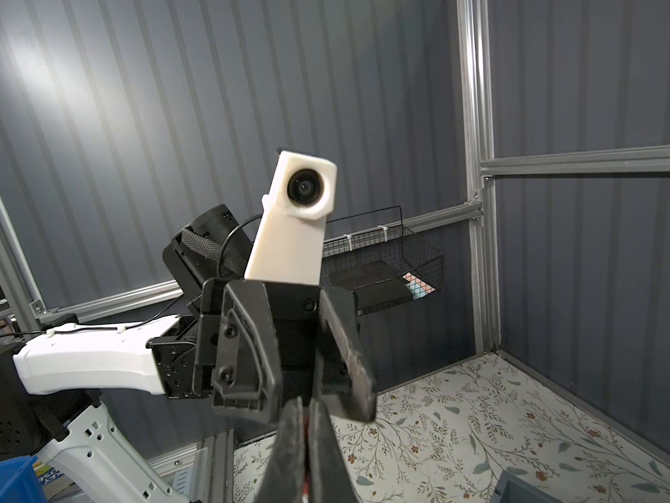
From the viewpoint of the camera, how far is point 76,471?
1.009ft

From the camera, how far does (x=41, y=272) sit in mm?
530

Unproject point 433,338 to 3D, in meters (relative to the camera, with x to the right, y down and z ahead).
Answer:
(0.267, 0.225, 0.843)

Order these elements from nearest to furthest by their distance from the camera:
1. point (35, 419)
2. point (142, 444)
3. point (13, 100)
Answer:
point (35, 419) < point (13, 100) < point (142, 444)

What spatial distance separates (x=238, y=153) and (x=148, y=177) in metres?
0.18

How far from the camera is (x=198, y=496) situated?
0.56 m

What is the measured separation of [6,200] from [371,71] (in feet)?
2.47

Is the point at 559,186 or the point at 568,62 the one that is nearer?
the point at 568,62

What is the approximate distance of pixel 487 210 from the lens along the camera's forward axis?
77.5cm

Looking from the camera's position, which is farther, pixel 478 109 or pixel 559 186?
pixel 478 109

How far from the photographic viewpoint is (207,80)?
55.4 cm

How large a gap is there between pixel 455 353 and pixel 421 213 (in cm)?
40.2

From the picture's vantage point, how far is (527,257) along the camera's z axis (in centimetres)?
71.7

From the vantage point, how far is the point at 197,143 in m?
0.57

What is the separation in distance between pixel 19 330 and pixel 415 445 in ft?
2.75

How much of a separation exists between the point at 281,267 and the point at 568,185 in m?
0.64

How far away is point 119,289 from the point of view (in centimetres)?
57.8

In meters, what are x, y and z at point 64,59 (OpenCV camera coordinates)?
(-0.483, -0.319, 0.479)

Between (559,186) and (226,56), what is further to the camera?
(559,186)

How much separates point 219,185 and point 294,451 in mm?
603

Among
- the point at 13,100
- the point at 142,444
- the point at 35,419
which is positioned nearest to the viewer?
the point at 35,419

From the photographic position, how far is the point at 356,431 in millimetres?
663

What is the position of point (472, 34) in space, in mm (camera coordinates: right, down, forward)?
(298, -443, 674)
